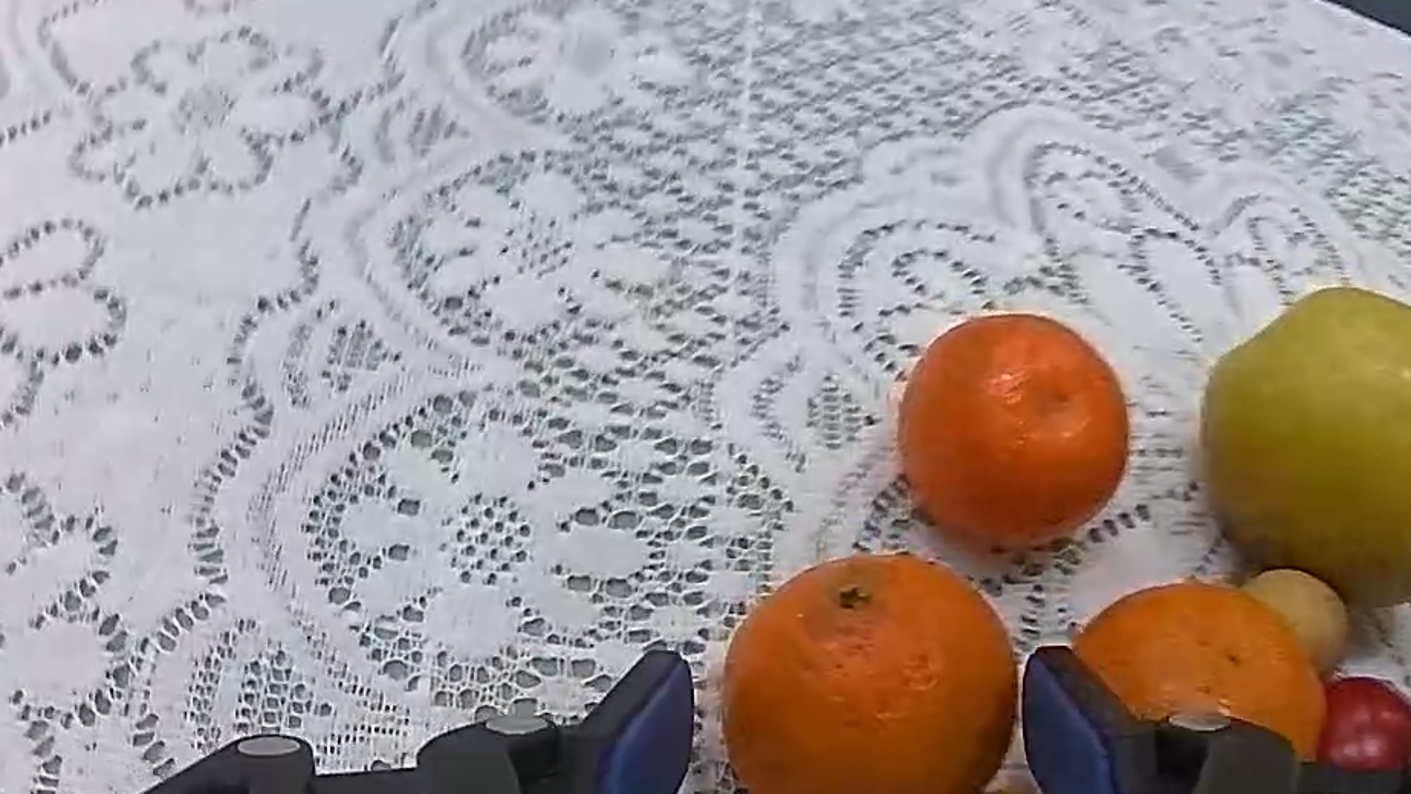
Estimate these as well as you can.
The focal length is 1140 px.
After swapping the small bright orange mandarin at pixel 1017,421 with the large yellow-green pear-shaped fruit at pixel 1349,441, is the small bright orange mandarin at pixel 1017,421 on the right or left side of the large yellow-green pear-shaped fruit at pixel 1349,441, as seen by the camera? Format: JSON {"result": "right"}
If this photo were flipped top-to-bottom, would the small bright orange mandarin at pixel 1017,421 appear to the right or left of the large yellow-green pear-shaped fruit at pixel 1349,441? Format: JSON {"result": "left"}
